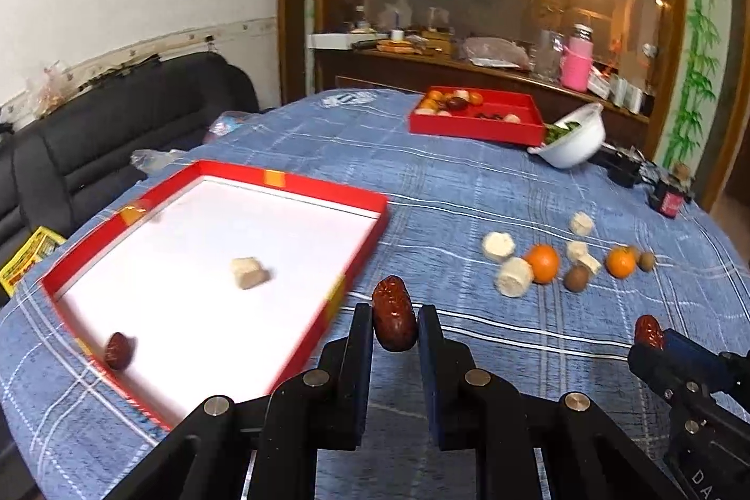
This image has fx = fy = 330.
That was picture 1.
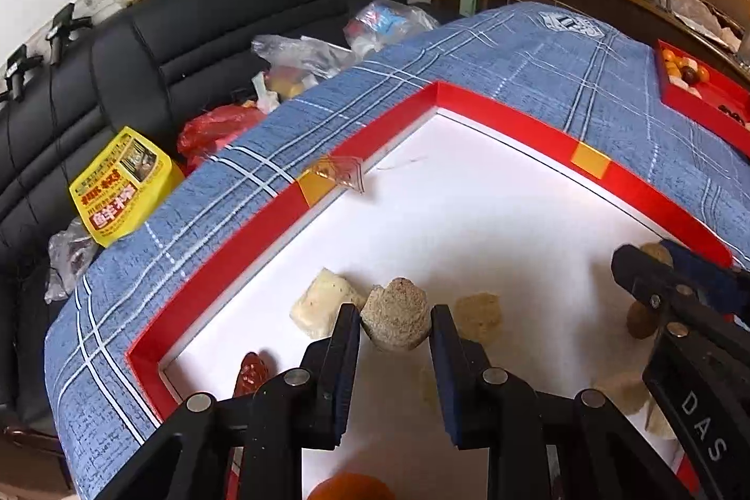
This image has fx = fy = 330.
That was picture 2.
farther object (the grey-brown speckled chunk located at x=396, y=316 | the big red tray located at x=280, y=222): big red tray
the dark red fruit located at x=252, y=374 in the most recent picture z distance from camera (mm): 117
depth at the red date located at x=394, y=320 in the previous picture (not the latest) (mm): 112
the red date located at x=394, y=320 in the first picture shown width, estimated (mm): 15
